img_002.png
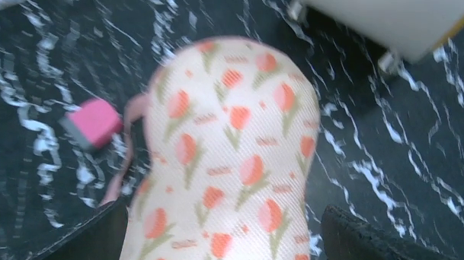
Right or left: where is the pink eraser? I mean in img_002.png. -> Left
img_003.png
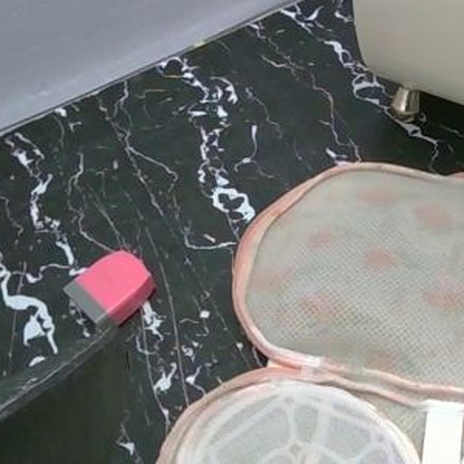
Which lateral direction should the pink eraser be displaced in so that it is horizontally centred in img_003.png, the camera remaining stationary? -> Right
